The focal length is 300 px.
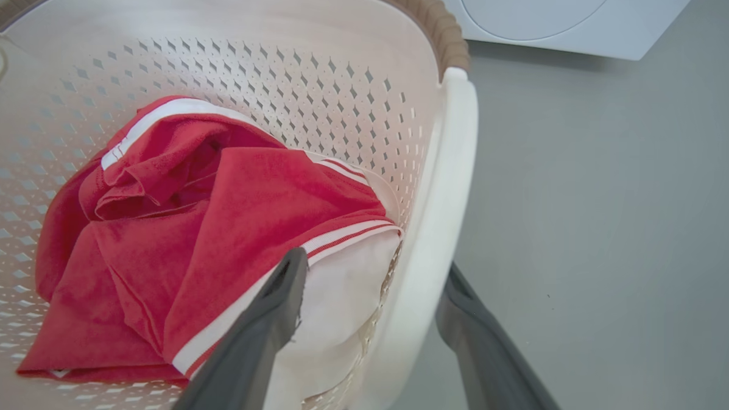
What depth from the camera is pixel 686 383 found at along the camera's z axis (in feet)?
0.58

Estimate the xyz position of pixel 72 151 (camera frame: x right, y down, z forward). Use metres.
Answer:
(-0.214, -0.039, 0.216)

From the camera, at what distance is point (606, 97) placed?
0.27 metres

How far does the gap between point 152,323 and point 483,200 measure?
22.9 centimetres

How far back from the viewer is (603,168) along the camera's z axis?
245mm

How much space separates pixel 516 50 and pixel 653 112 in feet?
0.43

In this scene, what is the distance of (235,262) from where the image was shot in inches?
5.52

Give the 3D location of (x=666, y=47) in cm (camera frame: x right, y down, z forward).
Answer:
(28.9, -15.1, 29.0)

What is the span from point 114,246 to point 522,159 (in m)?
0.28

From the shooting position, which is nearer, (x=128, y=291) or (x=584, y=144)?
(x=128, y=291)

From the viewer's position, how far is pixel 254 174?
0.519ft

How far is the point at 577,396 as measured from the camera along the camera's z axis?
0.18 meters

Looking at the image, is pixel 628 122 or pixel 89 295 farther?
pixel 628 122

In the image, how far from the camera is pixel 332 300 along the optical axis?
0.14 meters

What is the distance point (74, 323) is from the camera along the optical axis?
14.1 centimetres

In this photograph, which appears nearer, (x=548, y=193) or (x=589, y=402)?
(x=589, y=402)

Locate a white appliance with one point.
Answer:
[538, 17]

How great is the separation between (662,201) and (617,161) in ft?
0.14
